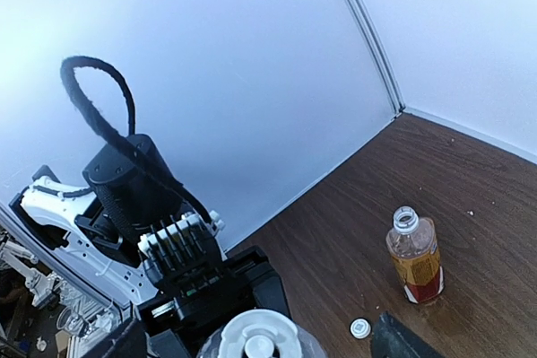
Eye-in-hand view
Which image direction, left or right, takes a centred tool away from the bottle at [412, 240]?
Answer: left
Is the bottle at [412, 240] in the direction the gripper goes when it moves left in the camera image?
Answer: no
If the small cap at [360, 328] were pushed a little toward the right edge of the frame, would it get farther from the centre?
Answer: yes
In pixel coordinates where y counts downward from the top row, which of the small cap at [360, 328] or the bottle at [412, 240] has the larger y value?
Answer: the small cap
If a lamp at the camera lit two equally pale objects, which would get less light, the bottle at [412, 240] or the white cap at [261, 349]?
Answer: the bottle
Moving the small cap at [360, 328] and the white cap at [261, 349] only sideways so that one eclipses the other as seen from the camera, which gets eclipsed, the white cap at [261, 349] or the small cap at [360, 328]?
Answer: the small cap
